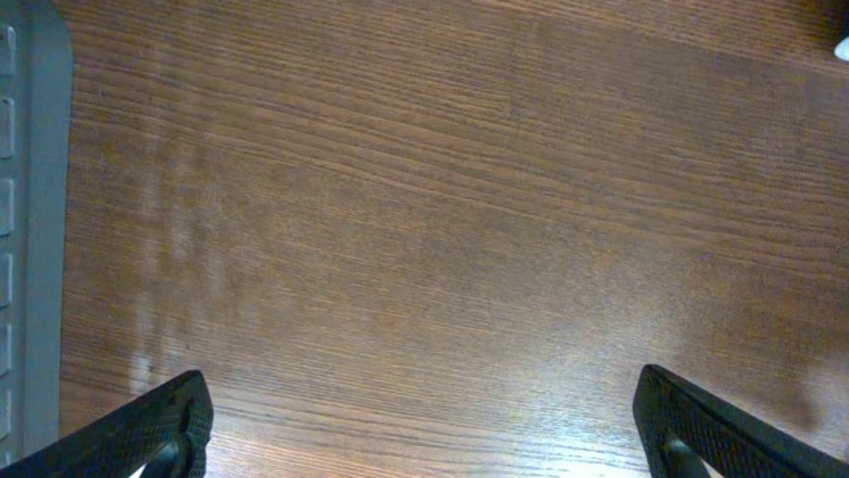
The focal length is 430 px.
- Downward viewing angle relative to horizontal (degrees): 81
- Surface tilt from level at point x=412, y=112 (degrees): 0
